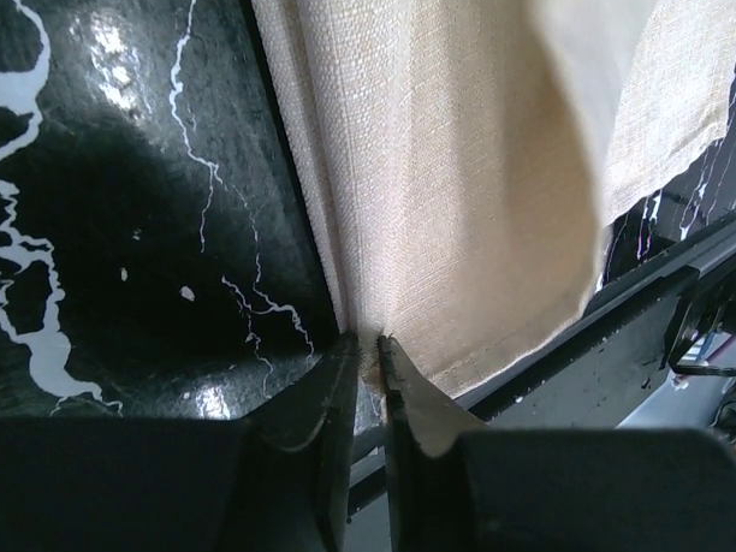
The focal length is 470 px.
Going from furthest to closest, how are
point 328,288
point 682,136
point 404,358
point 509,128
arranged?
point 682,136 → point 509,128 → point 328,288 → point 404,358

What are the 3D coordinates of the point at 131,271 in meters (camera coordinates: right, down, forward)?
(-0.052, -0.001, 0.103)

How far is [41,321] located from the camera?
9.6 cm

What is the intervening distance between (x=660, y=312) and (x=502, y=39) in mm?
281

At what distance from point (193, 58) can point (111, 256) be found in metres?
0.044

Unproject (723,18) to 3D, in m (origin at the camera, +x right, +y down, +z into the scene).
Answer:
(0.164, -0.119, 0.215)

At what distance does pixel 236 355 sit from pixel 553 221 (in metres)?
0.137

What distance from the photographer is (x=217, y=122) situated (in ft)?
0.333

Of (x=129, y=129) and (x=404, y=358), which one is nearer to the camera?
(x=129, y=129)

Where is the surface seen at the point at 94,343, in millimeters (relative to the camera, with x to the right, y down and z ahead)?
(-61, 15, 104)

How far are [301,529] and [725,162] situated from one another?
0.361 metres

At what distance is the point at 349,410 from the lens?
11.2 cm

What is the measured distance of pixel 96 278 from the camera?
3.90 inches

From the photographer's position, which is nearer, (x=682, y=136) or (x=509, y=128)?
(x=509, y=128)

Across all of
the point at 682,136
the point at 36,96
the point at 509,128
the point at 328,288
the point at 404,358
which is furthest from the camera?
the point at 682,136

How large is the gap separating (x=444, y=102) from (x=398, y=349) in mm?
73

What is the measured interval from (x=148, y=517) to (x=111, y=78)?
84 millimetres

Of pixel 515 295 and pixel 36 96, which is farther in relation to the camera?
pixel 515 295

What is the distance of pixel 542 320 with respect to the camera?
0.213 meters

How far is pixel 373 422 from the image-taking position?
17.8cm

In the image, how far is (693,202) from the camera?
0.974 feet

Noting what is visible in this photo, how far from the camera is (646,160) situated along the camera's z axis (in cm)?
22.5

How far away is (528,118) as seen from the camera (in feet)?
0.531
